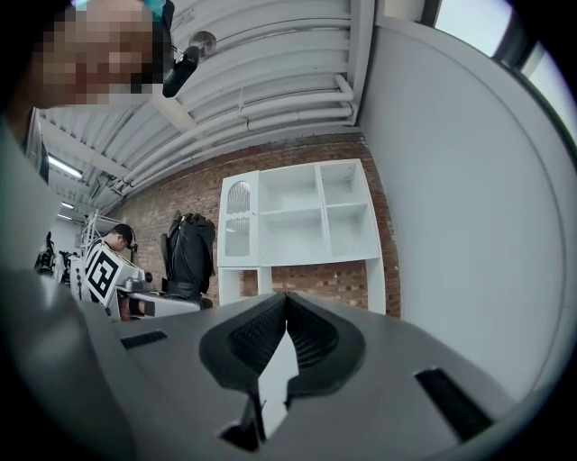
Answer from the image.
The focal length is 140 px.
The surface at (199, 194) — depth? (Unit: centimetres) 135.3
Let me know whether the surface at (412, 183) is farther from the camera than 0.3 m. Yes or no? Yes.
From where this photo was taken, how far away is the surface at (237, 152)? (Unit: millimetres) 1384
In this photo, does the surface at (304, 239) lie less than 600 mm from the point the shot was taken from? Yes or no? No.
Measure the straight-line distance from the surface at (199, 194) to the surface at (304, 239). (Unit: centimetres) 127.9
